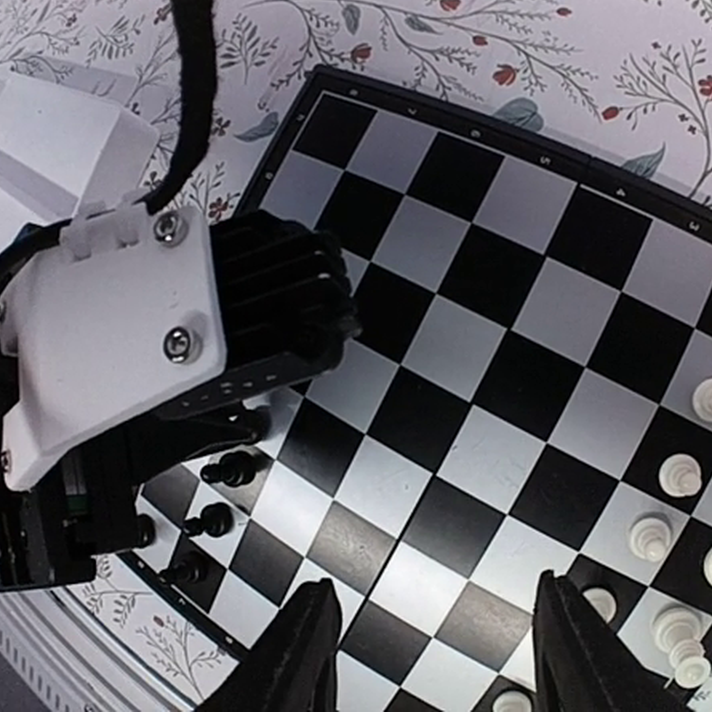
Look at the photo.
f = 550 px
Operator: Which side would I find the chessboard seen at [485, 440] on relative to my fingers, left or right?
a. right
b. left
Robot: a
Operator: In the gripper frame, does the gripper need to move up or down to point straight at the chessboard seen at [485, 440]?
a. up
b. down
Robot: b
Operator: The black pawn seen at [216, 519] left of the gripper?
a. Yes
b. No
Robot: a
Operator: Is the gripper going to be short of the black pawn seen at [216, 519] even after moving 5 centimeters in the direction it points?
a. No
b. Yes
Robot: b
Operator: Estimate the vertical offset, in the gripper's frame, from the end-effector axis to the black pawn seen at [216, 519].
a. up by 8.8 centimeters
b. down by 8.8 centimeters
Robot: b
